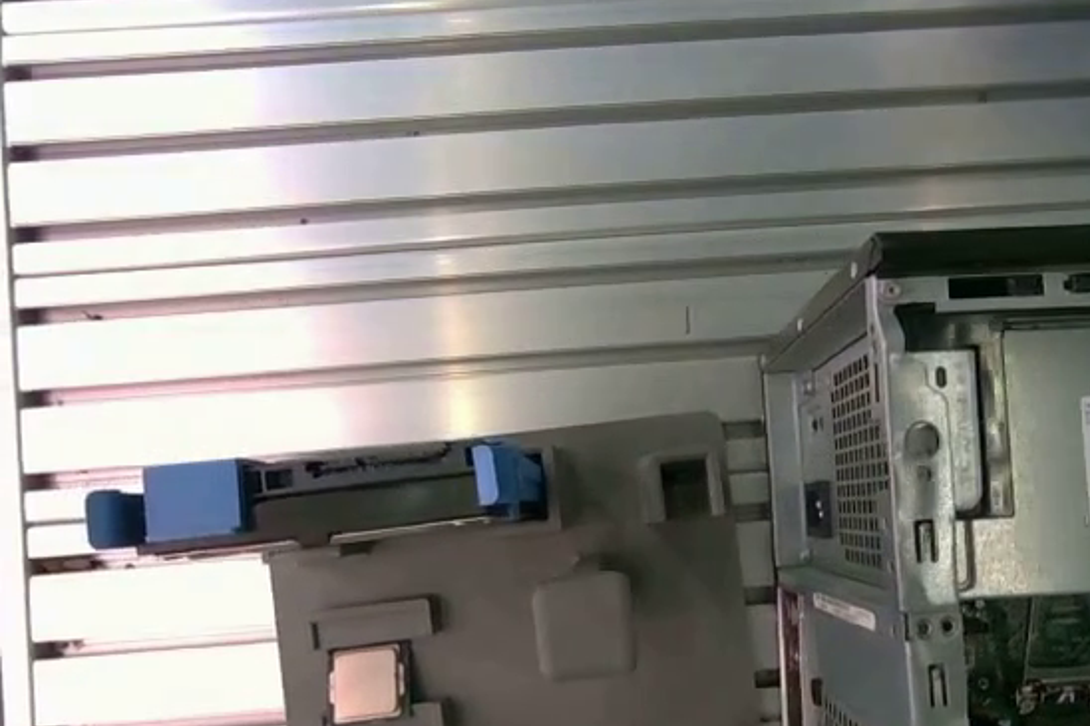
The small silver chip lies at roughly 356 millimeters from the camera.
The physical width of the small silver chip comes out to 34 millimeters.
